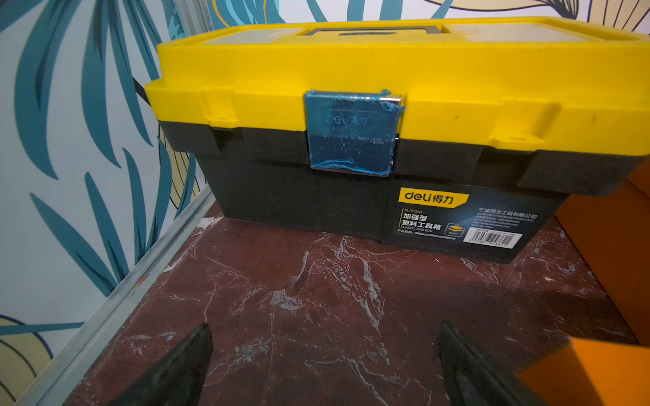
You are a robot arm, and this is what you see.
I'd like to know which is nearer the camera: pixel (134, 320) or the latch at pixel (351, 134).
The latch at pixel (351, 134).
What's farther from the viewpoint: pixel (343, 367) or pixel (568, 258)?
Pixel (568, 258).
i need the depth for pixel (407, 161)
About 0.167 meters.
